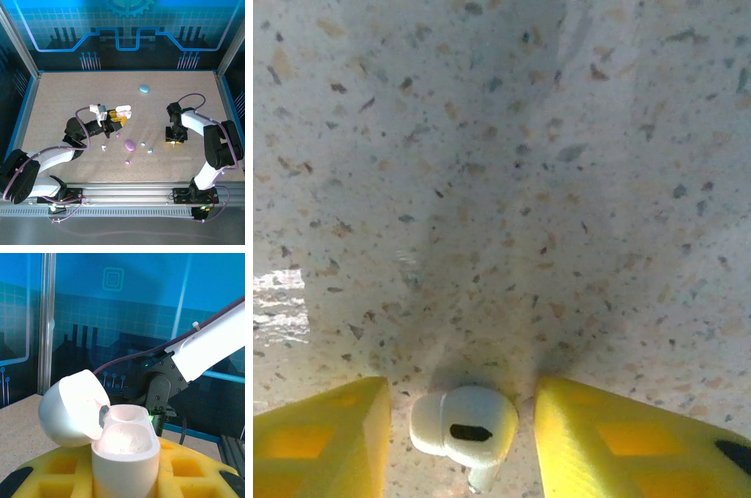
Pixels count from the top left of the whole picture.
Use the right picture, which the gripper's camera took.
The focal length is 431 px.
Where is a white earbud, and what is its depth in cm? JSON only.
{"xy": [463, 421], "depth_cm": 8.5}
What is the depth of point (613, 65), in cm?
6.5
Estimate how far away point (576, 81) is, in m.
0.066
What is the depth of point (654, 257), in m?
0.079
